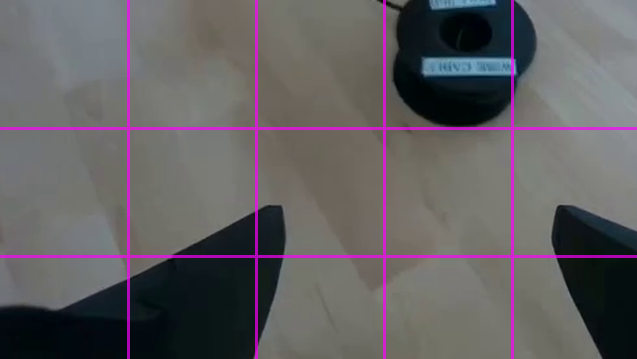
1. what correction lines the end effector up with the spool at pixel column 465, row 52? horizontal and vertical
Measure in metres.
Right: 0.030 m / up: 0.028 m
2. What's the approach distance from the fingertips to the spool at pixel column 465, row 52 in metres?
Roughly 0.105 m
